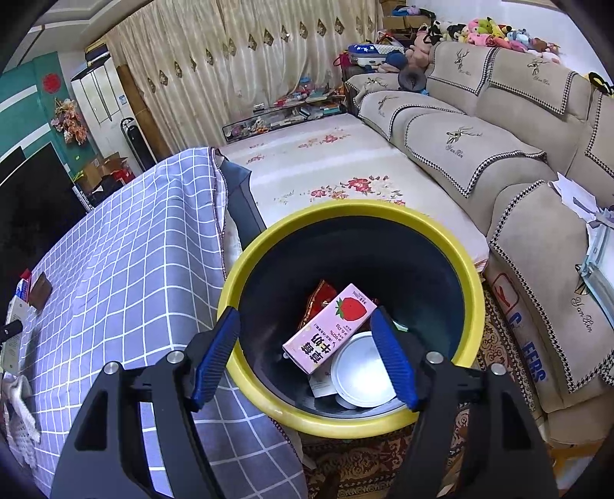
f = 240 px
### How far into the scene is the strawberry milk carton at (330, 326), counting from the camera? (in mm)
269

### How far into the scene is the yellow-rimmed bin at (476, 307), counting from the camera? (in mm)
145

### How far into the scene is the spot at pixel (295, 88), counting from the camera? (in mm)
2128

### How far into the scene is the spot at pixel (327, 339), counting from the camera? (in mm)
260

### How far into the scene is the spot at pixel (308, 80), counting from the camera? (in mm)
2083

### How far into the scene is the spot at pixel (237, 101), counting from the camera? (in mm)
2145

